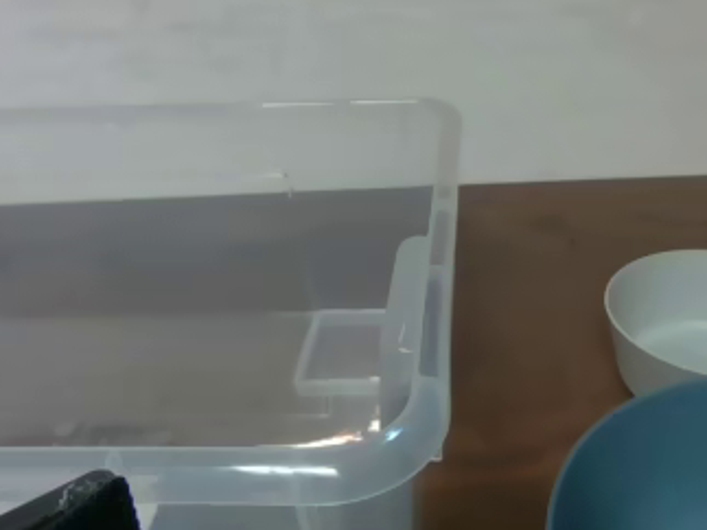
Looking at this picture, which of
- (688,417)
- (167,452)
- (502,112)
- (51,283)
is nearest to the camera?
(167,452)

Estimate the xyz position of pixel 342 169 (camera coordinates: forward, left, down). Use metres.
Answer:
(0.391, 0.004, -0.051)

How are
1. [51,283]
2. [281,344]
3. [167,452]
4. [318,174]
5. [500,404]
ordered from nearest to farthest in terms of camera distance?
[167,452]
[500,404]
[318,174]
[281,344]
[51,283]

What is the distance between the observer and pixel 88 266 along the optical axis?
0.446m

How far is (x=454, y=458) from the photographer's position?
0.333 m

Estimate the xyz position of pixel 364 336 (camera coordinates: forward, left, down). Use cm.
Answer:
(42.1, -0.8, 4.2)

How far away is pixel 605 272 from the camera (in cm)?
46.2

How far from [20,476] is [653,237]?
0.440m

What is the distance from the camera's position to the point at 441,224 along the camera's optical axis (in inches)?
11.17

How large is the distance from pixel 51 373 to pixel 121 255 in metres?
0.076

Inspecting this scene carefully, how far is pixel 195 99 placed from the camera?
23.04 inches

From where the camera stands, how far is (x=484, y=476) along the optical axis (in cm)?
32.1

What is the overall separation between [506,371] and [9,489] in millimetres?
261

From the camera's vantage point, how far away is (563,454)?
1.069 feet

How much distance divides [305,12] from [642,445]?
408 mm

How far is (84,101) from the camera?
602mm

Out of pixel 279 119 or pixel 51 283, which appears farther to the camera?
pixel 51 283

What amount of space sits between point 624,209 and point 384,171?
0.826 ft

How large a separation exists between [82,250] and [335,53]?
0.778ft

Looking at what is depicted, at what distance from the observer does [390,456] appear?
0.556 feet

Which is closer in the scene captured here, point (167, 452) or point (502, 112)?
point (167, 452)

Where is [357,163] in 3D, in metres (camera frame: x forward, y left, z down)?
(0.388, -0.004, -0.055)
